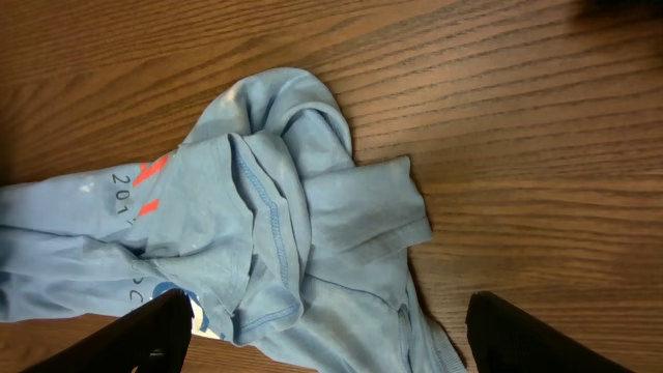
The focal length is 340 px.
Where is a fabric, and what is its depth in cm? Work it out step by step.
Location: (250, 222)
Opposite edges: (232, 88), (232, 342)
Apparent size = 342 - 88 = 254 px
Actual size ≈ 18.9 cm
Distance from the camera = focal length × actual size / apparent size = 340 × 18.9 / 254 = 25.3 cm
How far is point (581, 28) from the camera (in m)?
0.196
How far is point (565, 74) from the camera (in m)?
0.202
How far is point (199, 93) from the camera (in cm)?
27.4
